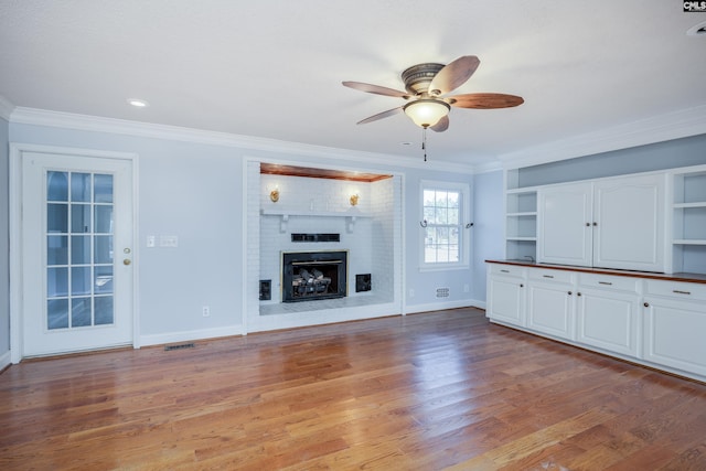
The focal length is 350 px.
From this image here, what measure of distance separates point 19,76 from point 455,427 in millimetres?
3937

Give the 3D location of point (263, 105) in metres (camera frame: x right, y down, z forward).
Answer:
(-0.80, -1.16, 3.10)

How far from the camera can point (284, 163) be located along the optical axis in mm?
4465

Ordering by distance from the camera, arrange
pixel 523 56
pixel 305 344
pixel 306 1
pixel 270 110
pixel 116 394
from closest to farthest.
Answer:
pixel 306 1 < pixel 523 56 < pixel 116 394 < pixel 270 110 < pixel 305 344

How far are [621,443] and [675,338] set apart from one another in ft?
5.30

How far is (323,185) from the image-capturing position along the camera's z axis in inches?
221

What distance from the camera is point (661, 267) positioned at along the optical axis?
11.2 feet

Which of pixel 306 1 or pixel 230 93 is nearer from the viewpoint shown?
pixel 306 1

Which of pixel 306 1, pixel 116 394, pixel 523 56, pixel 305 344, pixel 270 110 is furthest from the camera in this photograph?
pixel 305 344

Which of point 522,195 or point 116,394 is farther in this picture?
point 522,195

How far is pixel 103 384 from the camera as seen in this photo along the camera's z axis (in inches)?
112

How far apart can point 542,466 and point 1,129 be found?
488 centimetres

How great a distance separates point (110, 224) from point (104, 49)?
2076mm

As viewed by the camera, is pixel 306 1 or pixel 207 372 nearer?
pixel 306 1

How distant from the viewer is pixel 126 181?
3691mm

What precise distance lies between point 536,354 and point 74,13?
14.8 ft

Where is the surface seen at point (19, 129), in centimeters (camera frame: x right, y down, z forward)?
(-315, -100, 330)

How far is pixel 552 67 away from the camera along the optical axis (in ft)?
7.80

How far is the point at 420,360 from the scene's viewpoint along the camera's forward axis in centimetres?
344

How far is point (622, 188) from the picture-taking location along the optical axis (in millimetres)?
3697

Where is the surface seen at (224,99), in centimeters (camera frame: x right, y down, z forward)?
(-110, -116, 298)

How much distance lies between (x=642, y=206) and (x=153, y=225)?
510 centimetres

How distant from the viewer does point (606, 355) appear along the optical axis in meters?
3.60
